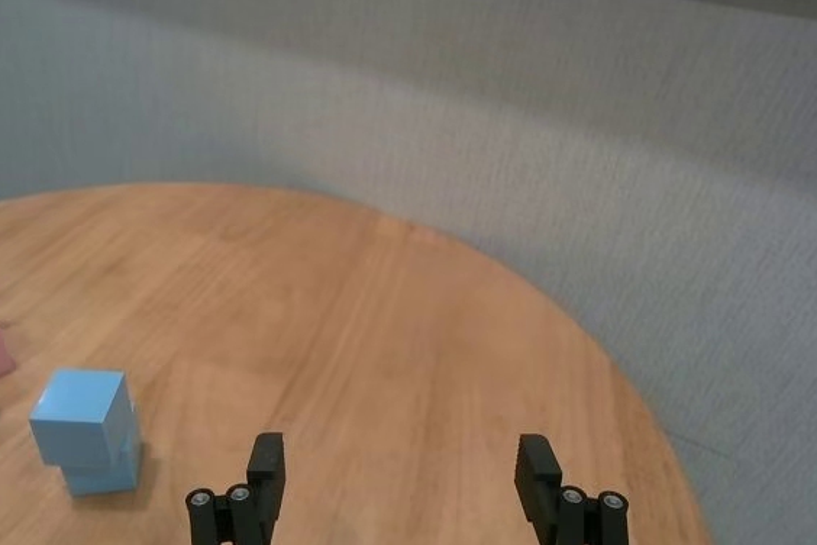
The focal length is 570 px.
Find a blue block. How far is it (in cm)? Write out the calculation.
Position in the image: (81, 418)
Edge pixels: (31, 418), (133, 418)
Size in pixels = 133 - 31 = 102 px
Actual size ≈ 4.5 cm
Depth = focal length × actual size / size in pixels = 570 × 4.5 / 102 = 25.1 cm
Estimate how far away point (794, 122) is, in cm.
35.0
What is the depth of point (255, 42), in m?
0.515
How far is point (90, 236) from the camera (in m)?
0.455
